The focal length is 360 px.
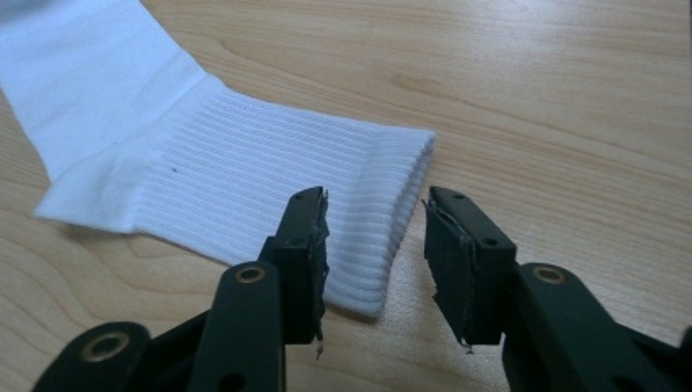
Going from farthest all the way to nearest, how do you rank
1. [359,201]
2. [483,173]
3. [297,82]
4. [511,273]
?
[297,82]
[483,173]
[359,201]
[511,273]

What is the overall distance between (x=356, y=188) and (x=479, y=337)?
6.2 cm

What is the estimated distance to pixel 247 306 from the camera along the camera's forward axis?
0.201ft

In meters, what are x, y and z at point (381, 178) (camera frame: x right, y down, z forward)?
(0.011, -0.005, 0.114)

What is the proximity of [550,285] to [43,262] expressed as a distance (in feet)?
0.576

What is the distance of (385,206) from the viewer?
0.343 feet

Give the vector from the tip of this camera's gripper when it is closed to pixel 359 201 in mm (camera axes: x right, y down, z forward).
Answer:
(-4, -5, 2)

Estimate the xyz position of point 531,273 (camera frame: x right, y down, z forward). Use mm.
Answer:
(36, 15, 68)

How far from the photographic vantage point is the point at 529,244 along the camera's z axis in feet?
0.406

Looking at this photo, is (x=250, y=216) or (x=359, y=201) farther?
(x=250, y=216)

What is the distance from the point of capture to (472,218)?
3.12 inches

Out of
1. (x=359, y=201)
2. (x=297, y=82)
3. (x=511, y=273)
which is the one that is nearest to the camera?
(x=511, y=273)

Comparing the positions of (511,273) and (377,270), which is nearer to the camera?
(511,273)

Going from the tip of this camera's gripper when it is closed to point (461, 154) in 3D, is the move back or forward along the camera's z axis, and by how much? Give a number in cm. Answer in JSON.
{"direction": "forward", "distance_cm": 2.8}

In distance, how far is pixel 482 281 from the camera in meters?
0.070

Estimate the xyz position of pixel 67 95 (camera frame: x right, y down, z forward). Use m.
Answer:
(-0.139, -0.050, 0.176)

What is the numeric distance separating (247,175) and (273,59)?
0.063 m

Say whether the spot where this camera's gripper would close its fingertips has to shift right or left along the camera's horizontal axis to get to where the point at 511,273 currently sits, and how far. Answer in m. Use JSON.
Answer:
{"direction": "right", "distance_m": 0.024}

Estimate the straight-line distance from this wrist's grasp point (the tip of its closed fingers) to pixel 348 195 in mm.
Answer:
14

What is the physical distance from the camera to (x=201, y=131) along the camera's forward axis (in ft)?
0.518

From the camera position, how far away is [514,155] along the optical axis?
0.138m

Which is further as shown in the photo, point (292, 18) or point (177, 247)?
point (292, 18)

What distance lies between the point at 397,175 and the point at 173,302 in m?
0.093

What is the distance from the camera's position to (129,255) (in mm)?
138

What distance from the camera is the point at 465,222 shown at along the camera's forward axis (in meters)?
0.077

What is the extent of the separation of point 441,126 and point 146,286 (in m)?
0.131

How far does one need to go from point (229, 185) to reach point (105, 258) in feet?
0.182
